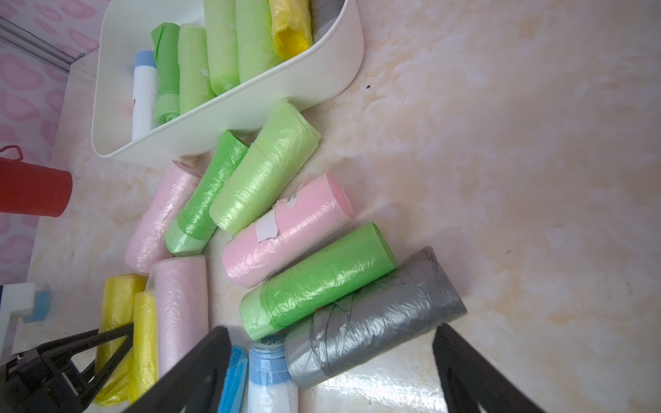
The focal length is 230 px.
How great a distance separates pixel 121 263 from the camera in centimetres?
36.7

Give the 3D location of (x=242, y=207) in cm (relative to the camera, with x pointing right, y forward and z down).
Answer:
(-8.7, 23.6, 0.0)

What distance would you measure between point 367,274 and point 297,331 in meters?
0.079

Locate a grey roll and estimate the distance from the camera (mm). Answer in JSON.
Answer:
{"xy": [376, 314], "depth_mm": 173}

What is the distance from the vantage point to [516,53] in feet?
0.655

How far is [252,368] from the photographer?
8.06 inches

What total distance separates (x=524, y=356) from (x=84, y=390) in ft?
1.283

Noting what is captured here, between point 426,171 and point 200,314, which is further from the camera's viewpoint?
point 200,314

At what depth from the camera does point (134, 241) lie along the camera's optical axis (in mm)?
287

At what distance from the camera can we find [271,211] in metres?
0.221

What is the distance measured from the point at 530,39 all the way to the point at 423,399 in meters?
0.294

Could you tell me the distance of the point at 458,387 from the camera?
80mm

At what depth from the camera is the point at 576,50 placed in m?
0.184

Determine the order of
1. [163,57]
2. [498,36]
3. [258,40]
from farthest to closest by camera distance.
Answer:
[163,57]
[258,40]
[498,36]

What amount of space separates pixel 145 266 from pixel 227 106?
213 mm

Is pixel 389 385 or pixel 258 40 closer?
pixel 389 385

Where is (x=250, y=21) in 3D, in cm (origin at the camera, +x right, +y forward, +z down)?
(-8.8, 26.5, -19.9)

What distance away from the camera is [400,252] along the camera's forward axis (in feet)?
0.690
